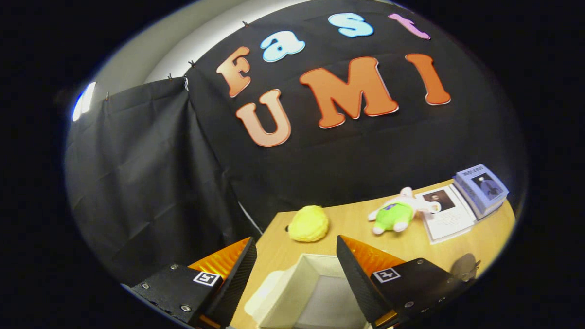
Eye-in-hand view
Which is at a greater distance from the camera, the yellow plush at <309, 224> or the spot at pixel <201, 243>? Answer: I'd go with the spot at pixel <201, 243>.
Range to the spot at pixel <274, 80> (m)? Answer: 0.664 m.
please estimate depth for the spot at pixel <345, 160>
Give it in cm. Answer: Estimated at 70.7 cm.
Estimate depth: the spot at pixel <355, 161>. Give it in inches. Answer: Maybe 27.2 in.
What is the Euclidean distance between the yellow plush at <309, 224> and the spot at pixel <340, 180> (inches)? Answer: Close to 13.4 in.
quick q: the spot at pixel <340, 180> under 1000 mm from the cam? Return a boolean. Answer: true
